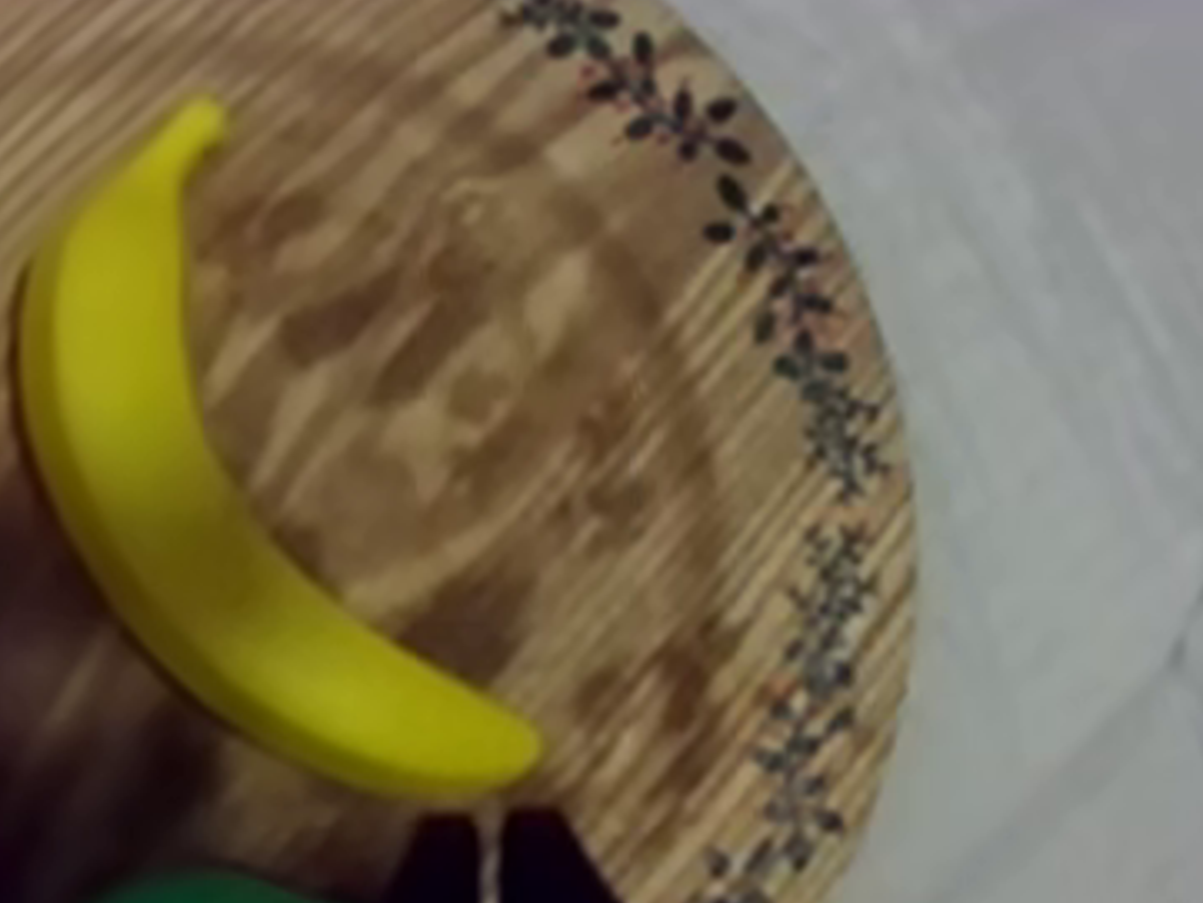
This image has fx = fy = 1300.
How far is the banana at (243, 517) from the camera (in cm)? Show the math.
Actual size ≈ 13.6 cm
Edge pixels: (83, 196), (381, 792)
Size in the image = √((381 - 83)² + (792 - 196)²) = 666 px
Distance from the camera = focal length × actual size / size in the image = 1300 × 13.6 / 666 = 26.5 cm
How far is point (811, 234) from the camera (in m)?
0.294
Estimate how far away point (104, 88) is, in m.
0.260
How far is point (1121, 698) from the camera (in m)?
0.333
